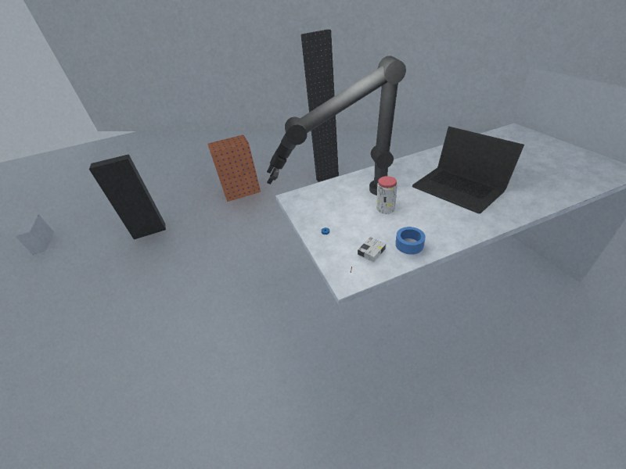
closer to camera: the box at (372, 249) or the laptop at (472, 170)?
The box

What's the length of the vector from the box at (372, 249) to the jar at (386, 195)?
About 0.27 m

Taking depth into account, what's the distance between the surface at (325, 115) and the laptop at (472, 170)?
About 0.78 m

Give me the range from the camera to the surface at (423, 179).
About 1.53 m

